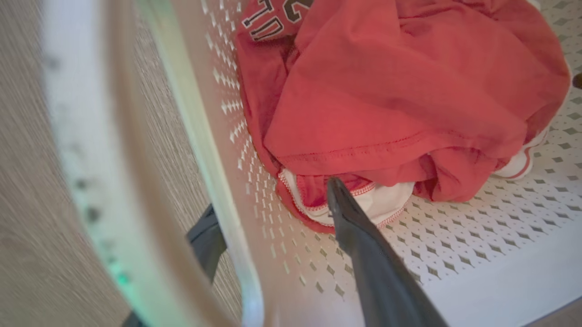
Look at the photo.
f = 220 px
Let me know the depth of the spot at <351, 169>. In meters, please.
About 0.147 m from the camera.

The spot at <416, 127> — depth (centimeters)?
I'd estimate 13.6 cm.

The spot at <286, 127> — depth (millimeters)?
Depth: 143 mm.

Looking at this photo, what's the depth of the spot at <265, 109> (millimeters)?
I'd estimate 153 mm.

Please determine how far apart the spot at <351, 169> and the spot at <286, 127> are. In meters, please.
0.051 m or so.

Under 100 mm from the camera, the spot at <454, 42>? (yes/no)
No.

